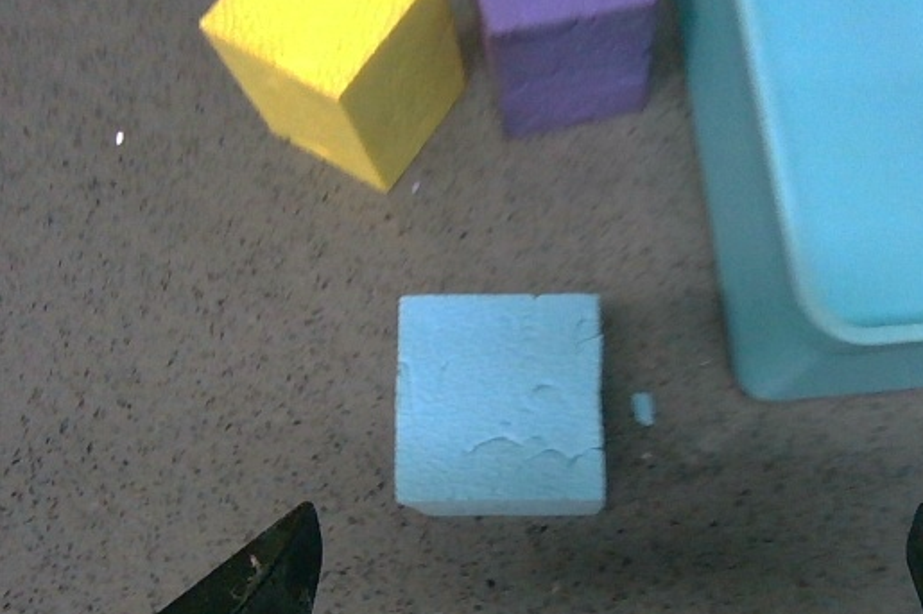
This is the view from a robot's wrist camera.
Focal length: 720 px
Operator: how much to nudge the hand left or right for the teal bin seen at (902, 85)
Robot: 13.8cm to the right
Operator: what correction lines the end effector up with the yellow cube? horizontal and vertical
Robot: 7.7cm to the left, 4.8cm up
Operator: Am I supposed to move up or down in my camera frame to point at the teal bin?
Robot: up
